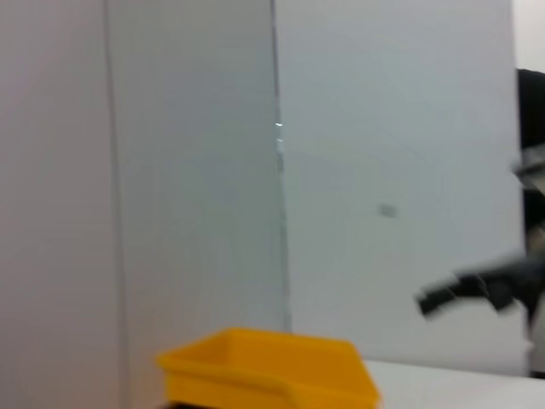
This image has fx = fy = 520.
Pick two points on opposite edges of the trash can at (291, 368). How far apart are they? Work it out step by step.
True size ≈ 23.0 cm
Endpoints: (162, 368), (366, 368)
Apparent size = 366 − 162 = 204 px
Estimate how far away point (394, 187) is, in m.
0.871
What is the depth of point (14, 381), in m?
0.525
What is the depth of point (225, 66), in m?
0.828
